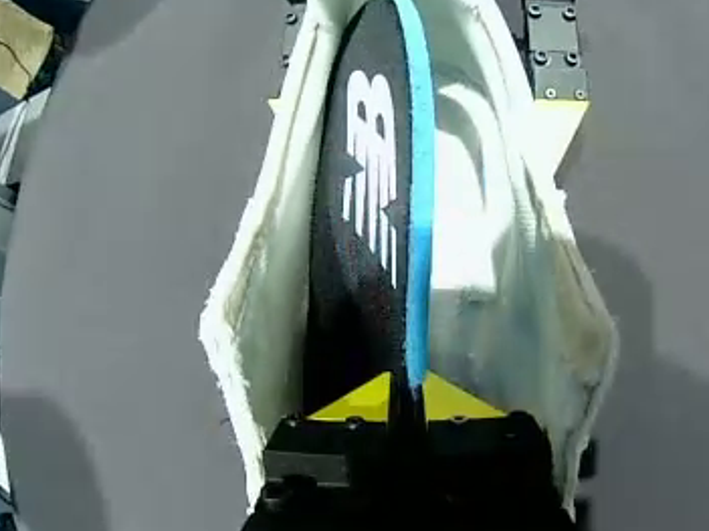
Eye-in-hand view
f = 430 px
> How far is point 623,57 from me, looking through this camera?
Around 17.1 centimetres
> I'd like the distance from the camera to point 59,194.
Around 27.0 centimetres
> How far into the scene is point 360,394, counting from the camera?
Around 10.0 centimetres
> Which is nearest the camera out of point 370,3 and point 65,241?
Point 370,3
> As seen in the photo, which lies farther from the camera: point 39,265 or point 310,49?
Point 39,265
